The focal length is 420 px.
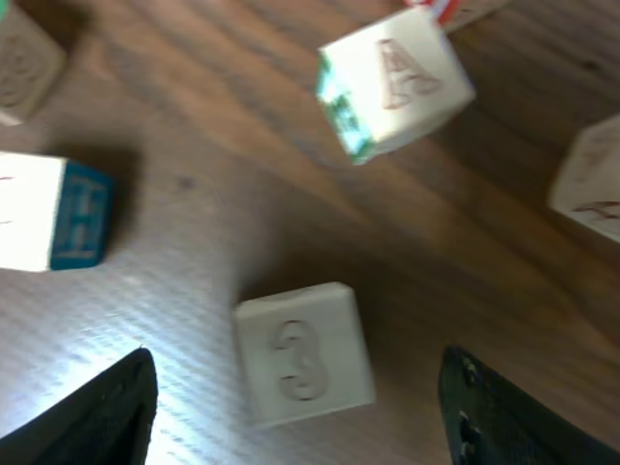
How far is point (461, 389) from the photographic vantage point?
8.5 cm

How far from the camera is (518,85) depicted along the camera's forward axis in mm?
145

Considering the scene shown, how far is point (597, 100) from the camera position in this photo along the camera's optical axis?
0.146m

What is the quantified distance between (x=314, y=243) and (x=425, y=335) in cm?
4.6

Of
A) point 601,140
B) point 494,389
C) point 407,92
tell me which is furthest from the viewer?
point 601,140

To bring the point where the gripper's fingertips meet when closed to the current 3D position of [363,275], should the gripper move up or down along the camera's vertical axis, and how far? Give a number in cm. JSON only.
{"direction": "up", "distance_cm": 2.0}

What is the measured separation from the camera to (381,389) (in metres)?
0.135

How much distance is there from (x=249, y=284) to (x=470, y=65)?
10.5cm

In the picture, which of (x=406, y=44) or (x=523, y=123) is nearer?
(x=406, y=44)

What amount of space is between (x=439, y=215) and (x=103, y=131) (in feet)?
0.376

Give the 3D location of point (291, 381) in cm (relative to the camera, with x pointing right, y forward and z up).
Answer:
(-0.5, 10.3, -3.7)

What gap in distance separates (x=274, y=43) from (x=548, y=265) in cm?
11.7

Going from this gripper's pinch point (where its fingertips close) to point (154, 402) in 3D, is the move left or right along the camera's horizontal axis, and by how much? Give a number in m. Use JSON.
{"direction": "left", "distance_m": 0.031}

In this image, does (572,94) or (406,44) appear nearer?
(406,44)

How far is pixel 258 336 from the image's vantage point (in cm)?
10.4

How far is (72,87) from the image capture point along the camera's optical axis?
136 millimetres

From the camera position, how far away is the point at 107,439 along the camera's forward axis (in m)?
0.072

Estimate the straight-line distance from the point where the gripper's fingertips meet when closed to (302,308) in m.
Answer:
0.019

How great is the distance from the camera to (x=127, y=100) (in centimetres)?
13.7

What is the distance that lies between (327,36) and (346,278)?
82 millimetres

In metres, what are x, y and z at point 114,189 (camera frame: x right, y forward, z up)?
(-0.064, 0.134, 0.014)

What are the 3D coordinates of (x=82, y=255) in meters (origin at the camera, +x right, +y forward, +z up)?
(-0.067, 0.120, -0.007)

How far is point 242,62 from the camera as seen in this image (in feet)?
0.458

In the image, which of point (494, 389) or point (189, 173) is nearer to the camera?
point (494, 389)

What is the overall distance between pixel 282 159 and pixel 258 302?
0.051 metres

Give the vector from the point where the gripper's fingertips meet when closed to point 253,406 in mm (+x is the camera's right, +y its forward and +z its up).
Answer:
(-9, 8, -8)

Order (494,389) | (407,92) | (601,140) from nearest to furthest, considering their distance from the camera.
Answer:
1. (494,389)
2. (407,92)
3. (601,140)
